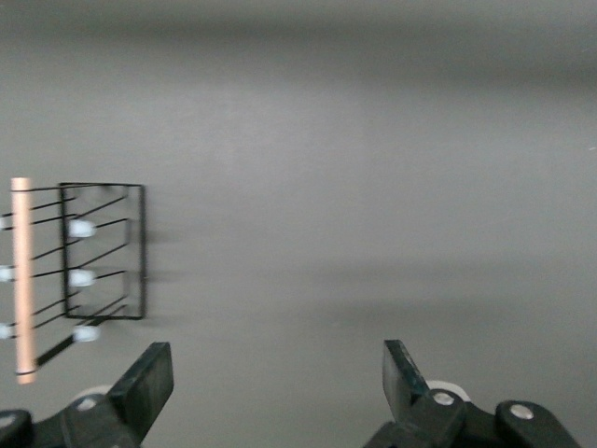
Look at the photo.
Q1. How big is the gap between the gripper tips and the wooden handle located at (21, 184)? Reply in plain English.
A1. Close to 16.1 in.

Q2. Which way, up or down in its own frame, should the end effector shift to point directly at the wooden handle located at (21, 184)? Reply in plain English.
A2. Move the gripper up.

